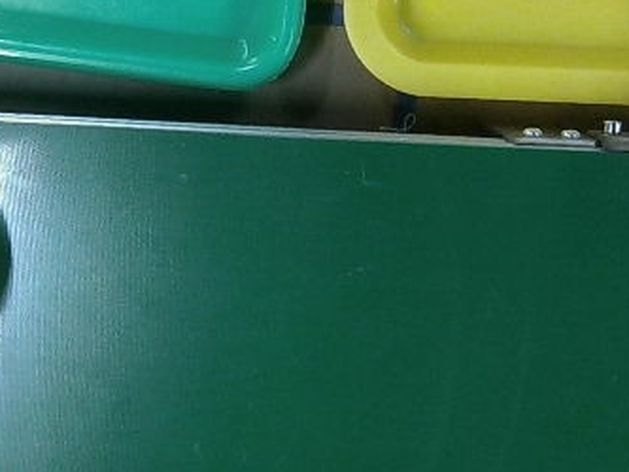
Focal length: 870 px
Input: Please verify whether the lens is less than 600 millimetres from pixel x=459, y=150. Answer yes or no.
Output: Yes
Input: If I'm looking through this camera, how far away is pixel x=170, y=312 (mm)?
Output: Approx. 353 millimetres
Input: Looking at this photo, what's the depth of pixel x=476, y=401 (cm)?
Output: Approx. 35.6 centimetres
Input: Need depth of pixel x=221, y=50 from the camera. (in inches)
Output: Approx. 15.1 inches
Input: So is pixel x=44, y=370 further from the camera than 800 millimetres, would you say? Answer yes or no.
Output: No
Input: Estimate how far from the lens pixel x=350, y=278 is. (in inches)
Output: Approx. 13.7 inches
